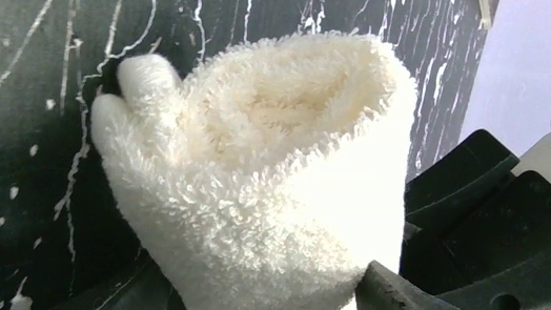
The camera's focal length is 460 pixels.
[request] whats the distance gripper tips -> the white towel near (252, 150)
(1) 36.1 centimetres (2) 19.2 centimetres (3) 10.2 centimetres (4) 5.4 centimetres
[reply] (4) 5.4 centimetres
